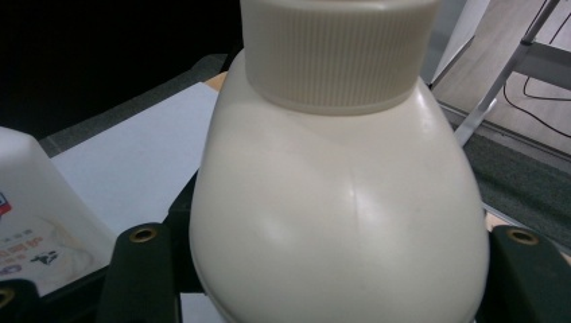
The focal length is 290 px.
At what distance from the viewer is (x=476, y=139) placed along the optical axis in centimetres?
137.7

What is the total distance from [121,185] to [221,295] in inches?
15.82

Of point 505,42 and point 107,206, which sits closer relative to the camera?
point 107,206

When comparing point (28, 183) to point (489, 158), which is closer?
point (28, 183)

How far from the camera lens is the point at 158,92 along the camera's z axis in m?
1.573

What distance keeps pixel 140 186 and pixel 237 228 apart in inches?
15.33

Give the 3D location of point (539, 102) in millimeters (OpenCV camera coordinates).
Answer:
(1373, -314, 1568)

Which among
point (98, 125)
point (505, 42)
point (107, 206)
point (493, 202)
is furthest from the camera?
point (505, 42)

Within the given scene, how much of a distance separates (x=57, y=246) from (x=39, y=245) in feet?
0.042

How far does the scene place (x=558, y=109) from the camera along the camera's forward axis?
1.533 metres

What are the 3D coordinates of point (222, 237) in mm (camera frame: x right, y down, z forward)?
(-13, 16, 62)

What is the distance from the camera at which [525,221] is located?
3.588 ft

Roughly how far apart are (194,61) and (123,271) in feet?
5.841

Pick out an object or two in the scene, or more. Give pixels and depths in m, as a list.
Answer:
- bottle (337, 222): 0.058 m

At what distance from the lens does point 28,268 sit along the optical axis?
0.240 meters

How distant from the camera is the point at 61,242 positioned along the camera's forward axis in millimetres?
241

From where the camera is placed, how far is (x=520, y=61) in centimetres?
126.2

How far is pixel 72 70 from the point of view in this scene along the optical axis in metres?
1.247
